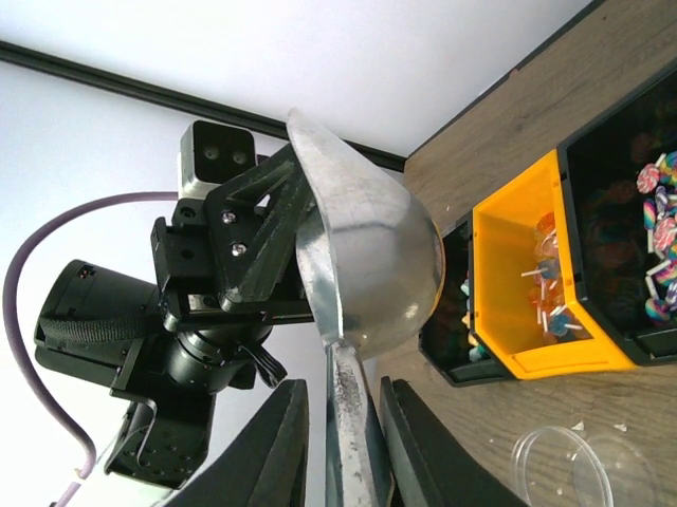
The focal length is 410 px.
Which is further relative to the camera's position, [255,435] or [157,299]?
[157,299]

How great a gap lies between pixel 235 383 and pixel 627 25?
0.49m

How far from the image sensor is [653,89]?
28.0 centimetres

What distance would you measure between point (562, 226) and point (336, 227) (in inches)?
11.42

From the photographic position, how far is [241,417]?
805 millimetres

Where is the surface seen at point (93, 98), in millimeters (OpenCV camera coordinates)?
(-478, -305, 804)

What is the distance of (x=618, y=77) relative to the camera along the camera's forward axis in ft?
1.32

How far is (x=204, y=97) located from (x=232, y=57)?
6.75 inches

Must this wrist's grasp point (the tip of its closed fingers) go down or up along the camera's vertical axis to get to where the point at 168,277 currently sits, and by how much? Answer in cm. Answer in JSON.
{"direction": "up", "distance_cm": 2.3}

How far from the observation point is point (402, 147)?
918 millimetres

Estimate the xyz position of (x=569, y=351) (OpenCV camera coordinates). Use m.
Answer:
(0.192, 0.080, 0.336)

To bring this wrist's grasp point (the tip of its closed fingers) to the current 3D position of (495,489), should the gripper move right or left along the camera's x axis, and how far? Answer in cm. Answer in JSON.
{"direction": "right", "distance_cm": 1.9}

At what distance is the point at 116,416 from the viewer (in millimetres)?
697

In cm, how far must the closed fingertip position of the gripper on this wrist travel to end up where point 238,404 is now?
78.4

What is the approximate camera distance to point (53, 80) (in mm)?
783

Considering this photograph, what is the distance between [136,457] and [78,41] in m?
0.76

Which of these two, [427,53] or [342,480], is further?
[427,53]

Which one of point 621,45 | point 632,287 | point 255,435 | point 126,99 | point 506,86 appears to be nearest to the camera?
point 255,435

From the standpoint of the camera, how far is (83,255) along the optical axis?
0.75m

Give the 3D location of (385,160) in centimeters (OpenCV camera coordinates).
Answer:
(11.4, -21.7, 95.6)

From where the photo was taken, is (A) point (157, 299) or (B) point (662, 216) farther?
(B) point (662, 216)

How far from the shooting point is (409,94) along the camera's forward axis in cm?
72.4

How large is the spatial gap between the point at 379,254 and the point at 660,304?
30.1 cm

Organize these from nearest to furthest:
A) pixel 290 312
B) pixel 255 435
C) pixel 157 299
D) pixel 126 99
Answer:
pixel 255 435, pixel 290 312, pixel 157 299, pixel 126 99

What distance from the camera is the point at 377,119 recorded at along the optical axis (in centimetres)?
82.4

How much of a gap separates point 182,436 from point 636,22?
0.54m

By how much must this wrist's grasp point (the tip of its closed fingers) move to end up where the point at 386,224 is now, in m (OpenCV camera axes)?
(0.011, -0.042, 0.008)
